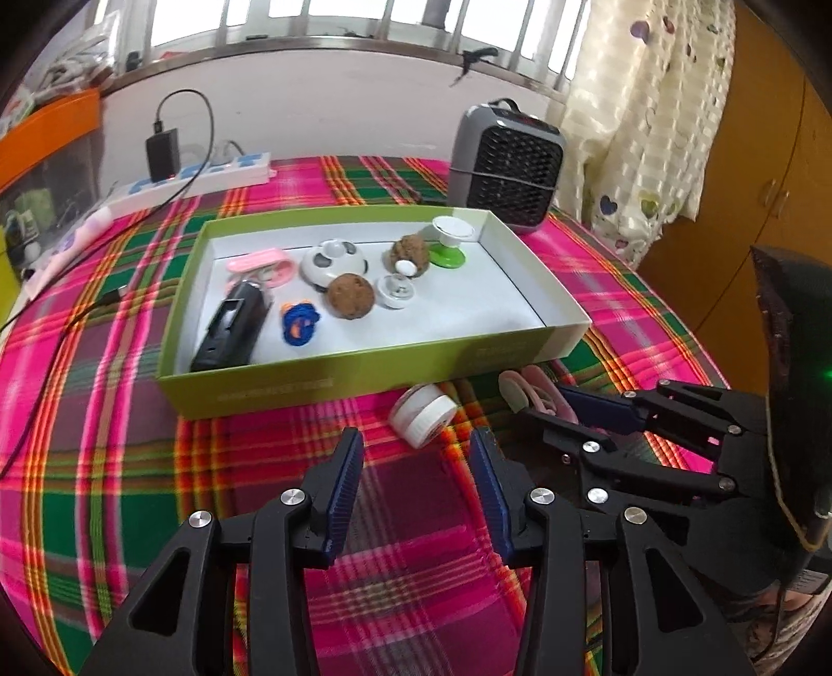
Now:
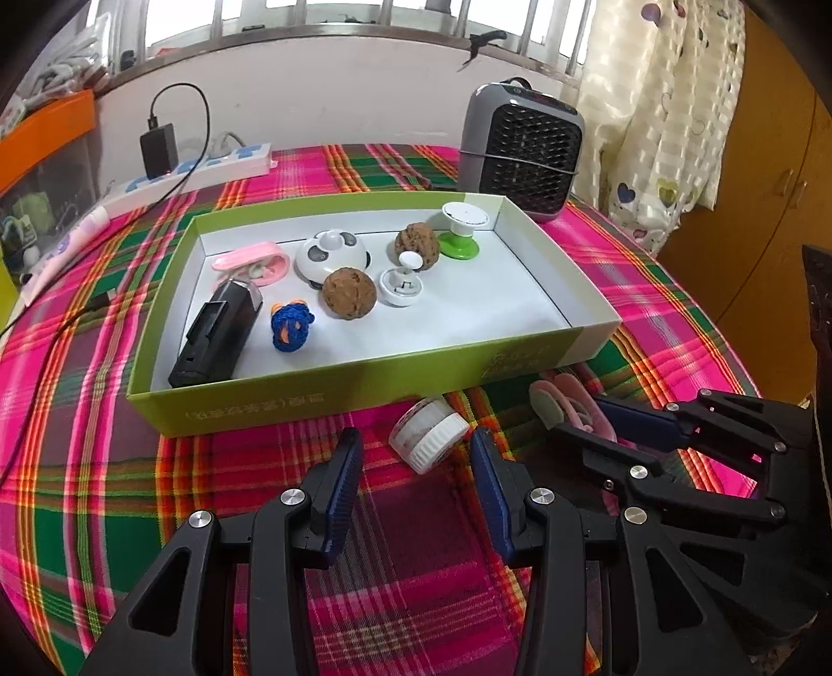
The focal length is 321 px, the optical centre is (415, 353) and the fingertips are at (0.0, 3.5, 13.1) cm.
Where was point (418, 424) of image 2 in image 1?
[413, 403]
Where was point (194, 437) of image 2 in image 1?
[212, 419]
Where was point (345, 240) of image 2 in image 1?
[346, 249]
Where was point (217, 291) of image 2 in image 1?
[232, 290]
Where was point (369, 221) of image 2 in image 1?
[366, 231]
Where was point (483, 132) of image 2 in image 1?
[471, 152]
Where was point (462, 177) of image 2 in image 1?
[450, 192]
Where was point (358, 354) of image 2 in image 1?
[359, 346]
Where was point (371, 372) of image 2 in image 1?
[371, 361]
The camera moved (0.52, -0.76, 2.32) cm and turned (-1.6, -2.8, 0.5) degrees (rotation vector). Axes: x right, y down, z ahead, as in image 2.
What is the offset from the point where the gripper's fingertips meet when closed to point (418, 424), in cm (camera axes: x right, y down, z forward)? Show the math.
In image 1: (413, 403)
Lens distortion: small
Without the rotation = (413, 403) rotated by (1.6, 2.8, -0.5) degrees = (429, 394)
Parallax in y = 394 - 424 = -30 px
Pixels from centre = 394 - 353 = 41 px
Depth = (focal length · move down - pixels from centre · move ahead) / parallax = (321 · (-0.76) - 41 · 2.32) / (-30) = (-243.96 - 95.12) / (-30) = -339.08 / (-30) = 11.3 cm
Right of the camera = (x - centre x) · depth / focal length = (418 - 415) · 11.3 / 321 = 0.1 cm
Down from the camera = (y - centre y) · depth / focal length = (424 - 353) · 11.3 / 321 = 2.5 cm
Offset = (right, down, depth) - fingertips = (0.1, 2.5, 11.3) - (0.0, 3.5, 13.1) = (0.1, -1.0, -1.8) cm
Is that point where the fingertips would close? maybe
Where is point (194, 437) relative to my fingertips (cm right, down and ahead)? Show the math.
In image 1: (212, 419)
Lens distortion: too large to triangulate
Depth by eye ≈ 11.4 cm
Right of the camera ≈ -9.8 cm
Down from the camera ≈ 3.7 cm
Offset = (right, down, depth) - fingertips = (-9.8, 3.7, 11.4) - (0.0, 3.5, 13.1) = (-9.8, 0.2, -1.7) cm
Is that point where the fingertips would close? no
